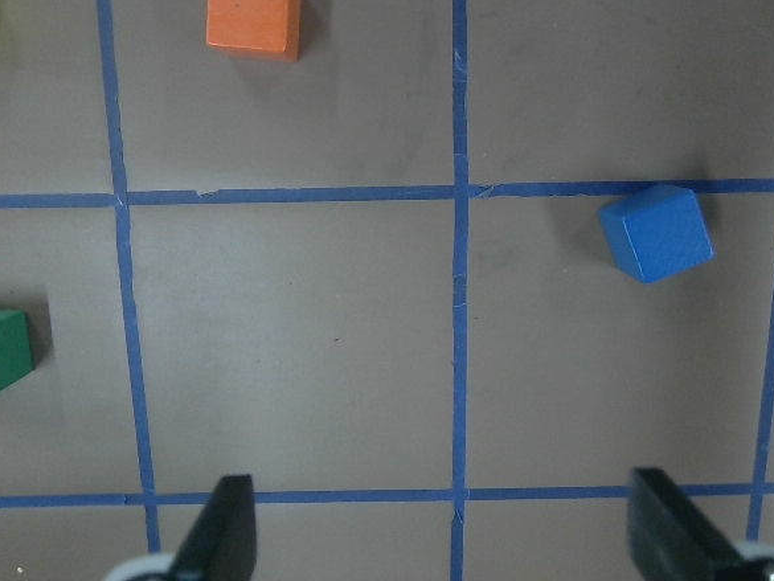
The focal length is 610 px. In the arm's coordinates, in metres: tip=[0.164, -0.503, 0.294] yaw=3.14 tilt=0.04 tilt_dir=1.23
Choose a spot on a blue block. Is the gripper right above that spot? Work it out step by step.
Blue block: at (658, 237)
Going straight down, the gripper lands at: (414, 291)
Offset right in the picture: about 0.157 m
Offset up in the picture: about 0.042 m
Picture right, in the arm's axes = (cos(yaw), sin(yaw)) = (cos(3.14), sin(3.14)) = (-1.000, 0.002)
Picture up, in the arm's axes = (-sin(yaw), cos(yaw)) = (-0.002, -1.000)
Move = offset right * picture right + offset up * picture up = 0.157 * (-1.000, 0.002) + 0.042 * (-0.002, -1.000) = (-0.157, -0.042) m
Goal = tip + move = (0.164, -0.503) + (-0.157, -0.042) = (0.007, -0.545) m
Length of the move = sqrt((-0.157)^2 + (-0.042)^2) = 0.163 m
Lined up (within 0.02 m)? 0.163 >= 0.02, so no
